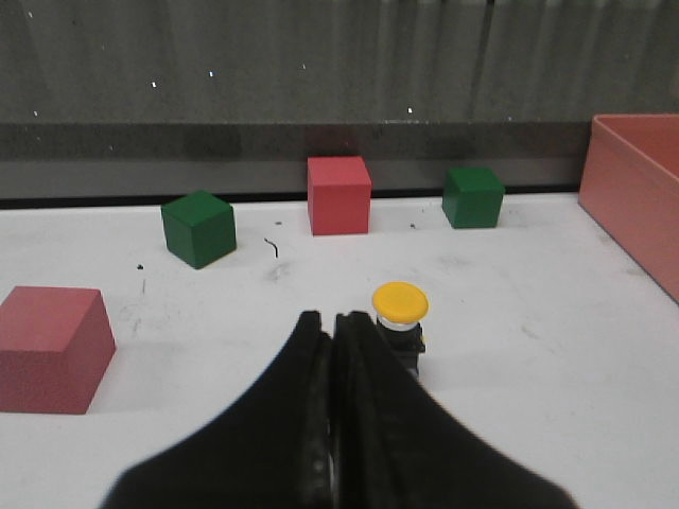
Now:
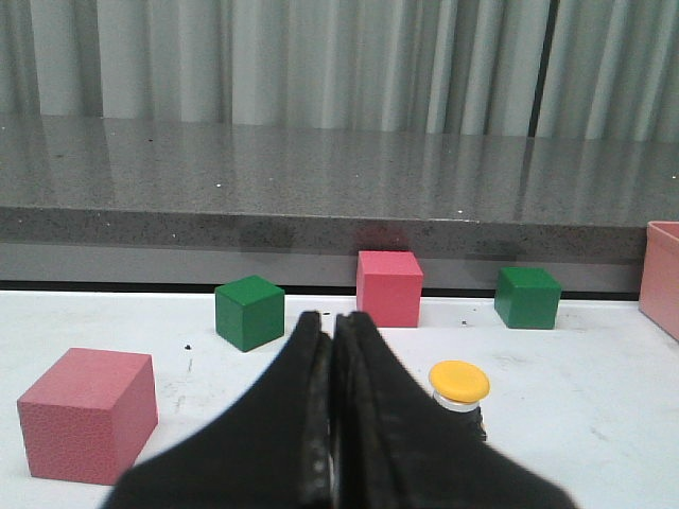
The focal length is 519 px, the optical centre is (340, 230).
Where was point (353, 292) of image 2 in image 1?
[304, 198]
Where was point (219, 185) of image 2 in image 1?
[154, 84]
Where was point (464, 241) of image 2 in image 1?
[414, 142]
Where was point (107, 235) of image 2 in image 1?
[38, 150]
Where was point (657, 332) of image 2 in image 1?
[591, 225]
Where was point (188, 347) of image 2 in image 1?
[140, 267]
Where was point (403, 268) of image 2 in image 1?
[353, 177]
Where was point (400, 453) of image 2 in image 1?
on the gripper
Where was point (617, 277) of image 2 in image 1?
[561, 170]
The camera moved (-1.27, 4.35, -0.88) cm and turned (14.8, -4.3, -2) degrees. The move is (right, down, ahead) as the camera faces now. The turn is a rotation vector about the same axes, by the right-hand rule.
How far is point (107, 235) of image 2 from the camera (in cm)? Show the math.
Same point in image 1: (38, 150)
Lens distortion: small
Without the rotation = (38, 150) rotated by (-14.8, 4.3, 2) degrees = (91, 276)
Shift in y = 276 − 235 = 41 px
Pixels from centre = 276 − 230 = 46 px
Depth = (focal length × move down − pixels from centre × move ahead) ÷ shift = (519 × 4.35 − 46 × (-0.88)) ÷ 41 = (2257.65 − (-40.48)) ÷ 41 = 2298.13 ÷ 41 = 56.1 cm
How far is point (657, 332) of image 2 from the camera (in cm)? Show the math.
Same point in image 1: (591, 225)
Lens distortion: small
Without the rotation = (591, 225) rotated by (-14.8, 4.3, 2) degrees = (649, 375)
Shift in y = 375 − 332 = 43 px
Pixels from centre = 375 − 230 = 145 px
Depth = (focal length × move down − pixels from centre × move ahead) ÷ shift = (519 × 4.35 − 145 × (-0.88)) ÷ 43 = (2257.65 − (-127.6)) ÷ 43 = 2385.25 ÷ 43 = 55.5 cm
